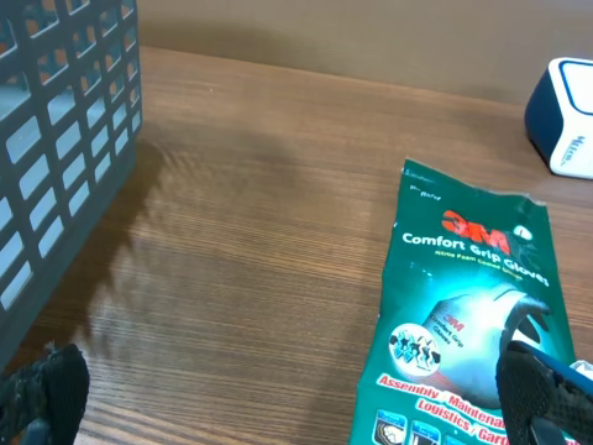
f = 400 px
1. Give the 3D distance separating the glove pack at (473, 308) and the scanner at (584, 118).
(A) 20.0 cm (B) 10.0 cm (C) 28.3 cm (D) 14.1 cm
C
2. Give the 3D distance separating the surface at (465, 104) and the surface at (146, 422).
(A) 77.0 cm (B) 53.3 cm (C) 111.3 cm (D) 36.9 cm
B
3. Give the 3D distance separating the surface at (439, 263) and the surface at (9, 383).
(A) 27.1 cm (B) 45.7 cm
A
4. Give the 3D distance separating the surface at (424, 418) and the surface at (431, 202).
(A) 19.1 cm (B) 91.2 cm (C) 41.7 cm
A
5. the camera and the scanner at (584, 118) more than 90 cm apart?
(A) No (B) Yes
A
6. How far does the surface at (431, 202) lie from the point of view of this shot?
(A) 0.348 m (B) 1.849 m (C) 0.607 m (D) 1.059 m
A
